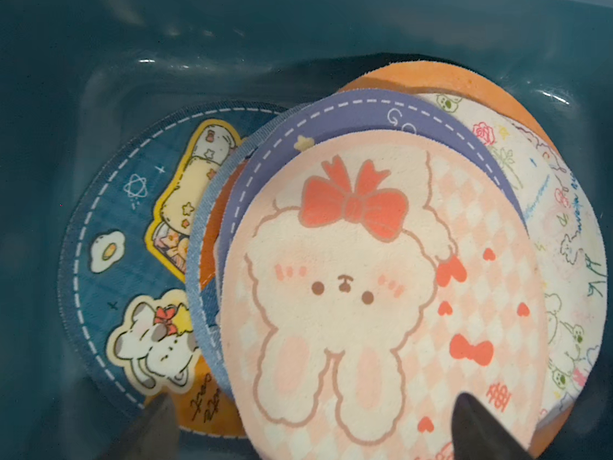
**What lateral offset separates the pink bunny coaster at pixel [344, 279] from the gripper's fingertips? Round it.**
right: 0.01 meters

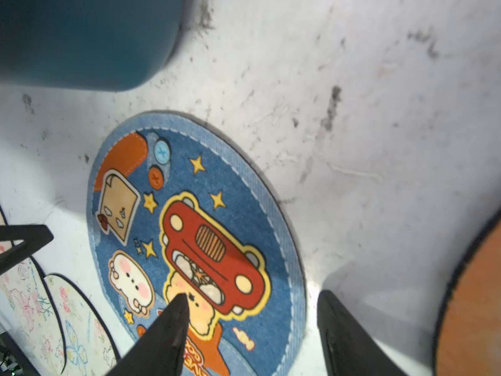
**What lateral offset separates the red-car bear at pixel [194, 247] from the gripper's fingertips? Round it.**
left: 0.04 meters

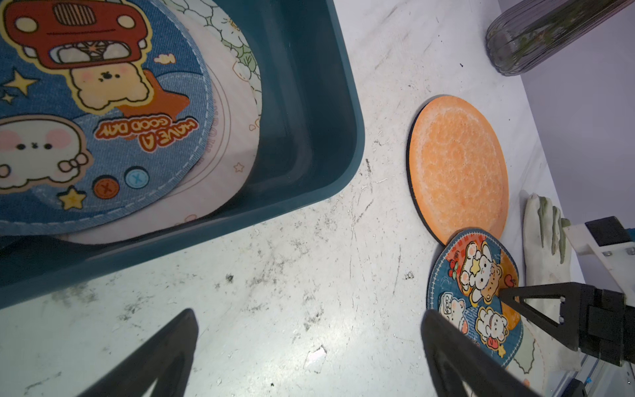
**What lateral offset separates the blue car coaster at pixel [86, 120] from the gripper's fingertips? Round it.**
left: 0.15 meters

